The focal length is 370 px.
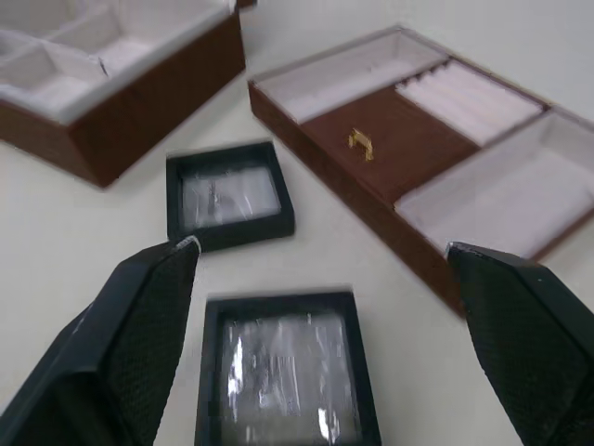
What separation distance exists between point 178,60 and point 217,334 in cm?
18.8

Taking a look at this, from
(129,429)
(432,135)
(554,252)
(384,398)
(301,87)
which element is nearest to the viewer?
(129,429)

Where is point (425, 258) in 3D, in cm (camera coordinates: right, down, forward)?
(6.3, 1.7, 17.4)

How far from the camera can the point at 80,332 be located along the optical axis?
0.190ft

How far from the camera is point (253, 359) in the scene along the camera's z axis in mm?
156

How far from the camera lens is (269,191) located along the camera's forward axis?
8.38 inches

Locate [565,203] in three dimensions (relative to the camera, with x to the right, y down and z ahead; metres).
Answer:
(0.158, -0.012, 0.209)

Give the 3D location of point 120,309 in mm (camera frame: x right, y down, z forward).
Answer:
(-30, 15, 62)

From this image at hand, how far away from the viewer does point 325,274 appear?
0.186m

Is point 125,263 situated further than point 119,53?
No

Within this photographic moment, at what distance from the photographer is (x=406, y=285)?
181mm

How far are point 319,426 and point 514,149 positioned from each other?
0.194 meters

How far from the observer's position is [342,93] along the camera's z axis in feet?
0.915

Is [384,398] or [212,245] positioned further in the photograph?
[212,245]

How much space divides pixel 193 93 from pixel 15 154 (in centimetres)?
12.7

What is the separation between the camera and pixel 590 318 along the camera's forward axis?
0.206 feet

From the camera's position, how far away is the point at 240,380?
0.151 meters

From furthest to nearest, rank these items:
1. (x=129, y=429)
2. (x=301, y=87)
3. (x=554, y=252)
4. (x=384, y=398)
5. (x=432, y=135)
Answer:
(x=301, y=87), (x=432, y=135), (x=554, y=252), (x=384, y=398), (x=129, y=429)

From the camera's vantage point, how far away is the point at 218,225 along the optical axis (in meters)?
0.190

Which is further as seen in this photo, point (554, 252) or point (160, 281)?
point (554, 252)

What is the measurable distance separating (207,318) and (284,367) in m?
0.039

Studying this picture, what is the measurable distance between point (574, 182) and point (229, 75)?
255mm

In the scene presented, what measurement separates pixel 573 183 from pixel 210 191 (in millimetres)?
220
